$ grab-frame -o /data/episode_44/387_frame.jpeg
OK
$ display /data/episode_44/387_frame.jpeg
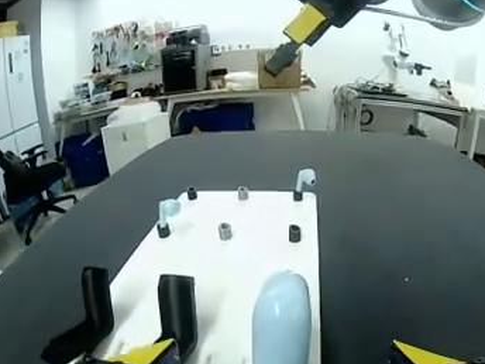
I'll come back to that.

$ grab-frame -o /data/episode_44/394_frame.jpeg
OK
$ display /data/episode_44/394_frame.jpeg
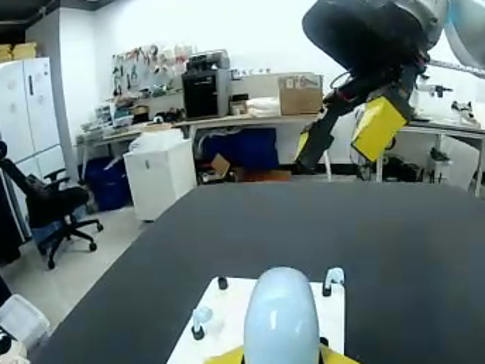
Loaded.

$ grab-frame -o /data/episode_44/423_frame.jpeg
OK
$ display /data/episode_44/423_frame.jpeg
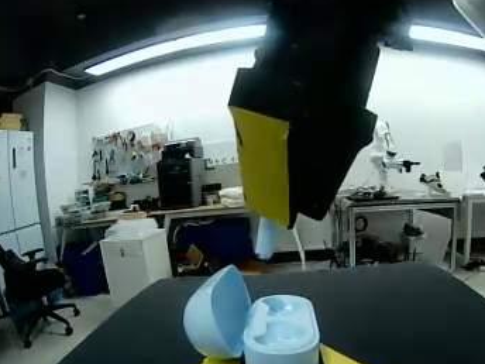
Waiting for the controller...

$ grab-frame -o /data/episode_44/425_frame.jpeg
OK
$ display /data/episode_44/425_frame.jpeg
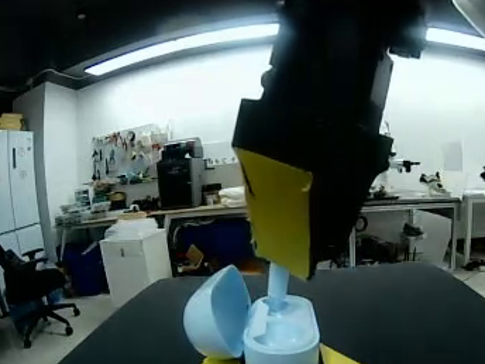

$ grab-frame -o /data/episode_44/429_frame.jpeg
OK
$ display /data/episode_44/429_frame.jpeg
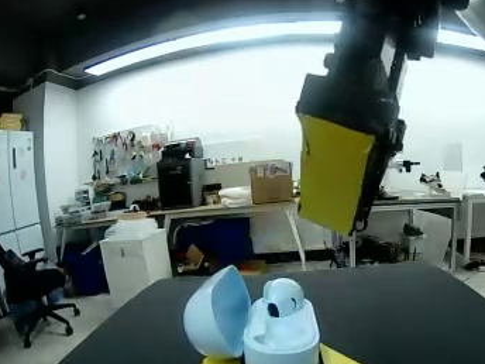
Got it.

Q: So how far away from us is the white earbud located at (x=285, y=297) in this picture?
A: 0.1 meters
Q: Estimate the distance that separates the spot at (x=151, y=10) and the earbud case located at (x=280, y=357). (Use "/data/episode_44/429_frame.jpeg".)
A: 3.6 meters
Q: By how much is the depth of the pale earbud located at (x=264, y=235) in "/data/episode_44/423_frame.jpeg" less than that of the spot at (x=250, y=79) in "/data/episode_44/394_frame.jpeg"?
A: 2.8 meters
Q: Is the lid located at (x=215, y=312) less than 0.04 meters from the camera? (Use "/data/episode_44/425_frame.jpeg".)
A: No
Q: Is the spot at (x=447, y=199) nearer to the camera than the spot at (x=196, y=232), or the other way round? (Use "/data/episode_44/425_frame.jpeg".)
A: The spot at (x=447, y=199)
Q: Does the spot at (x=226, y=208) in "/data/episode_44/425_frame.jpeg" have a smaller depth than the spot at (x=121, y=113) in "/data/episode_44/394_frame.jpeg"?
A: Yes
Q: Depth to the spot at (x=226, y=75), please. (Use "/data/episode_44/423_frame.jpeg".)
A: 3.2 meters
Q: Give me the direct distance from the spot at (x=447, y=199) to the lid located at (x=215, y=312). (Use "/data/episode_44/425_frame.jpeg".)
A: 2.5 meters
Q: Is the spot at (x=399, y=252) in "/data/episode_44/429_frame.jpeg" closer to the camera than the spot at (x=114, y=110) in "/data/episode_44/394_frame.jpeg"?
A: Yes
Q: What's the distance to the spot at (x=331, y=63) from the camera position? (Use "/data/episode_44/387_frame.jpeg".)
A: 2.7 meters
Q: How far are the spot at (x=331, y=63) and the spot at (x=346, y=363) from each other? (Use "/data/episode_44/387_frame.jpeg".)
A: 3.0 meters
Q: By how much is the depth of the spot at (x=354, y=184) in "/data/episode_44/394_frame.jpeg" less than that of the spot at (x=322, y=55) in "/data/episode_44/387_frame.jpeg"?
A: 2.1 meters
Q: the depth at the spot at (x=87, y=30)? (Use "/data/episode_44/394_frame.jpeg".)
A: 3.2 meters
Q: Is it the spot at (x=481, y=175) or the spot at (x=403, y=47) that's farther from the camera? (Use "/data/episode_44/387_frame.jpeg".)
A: The spot at (x=403, y=47)
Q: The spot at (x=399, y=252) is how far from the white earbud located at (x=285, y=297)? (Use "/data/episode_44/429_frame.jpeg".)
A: 3.1 meters
